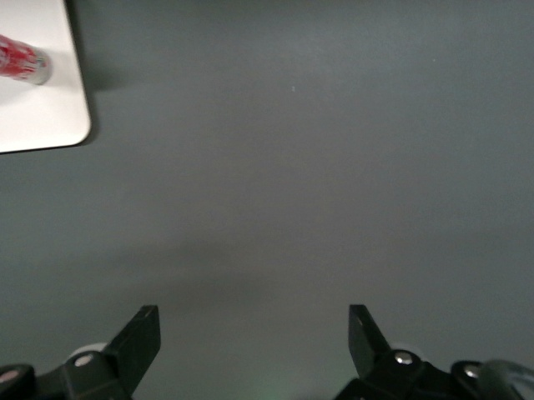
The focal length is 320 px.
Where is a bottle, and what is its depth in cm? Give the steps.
Position in the image: (19, 58)
Edge pixels: (19, 80), (27, 44)
Apparent size = √((27 - 19)² + (80 - 44)²) = 37 px
True size ≈ 5.0 cm
Depth = focal length · true size / apparent size = 320 · 5.0 / 37 = 43.2 cm
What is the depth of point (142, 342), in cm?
12.5
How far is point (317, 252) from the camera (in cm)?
55.3
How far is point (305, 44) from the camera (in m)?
0.484
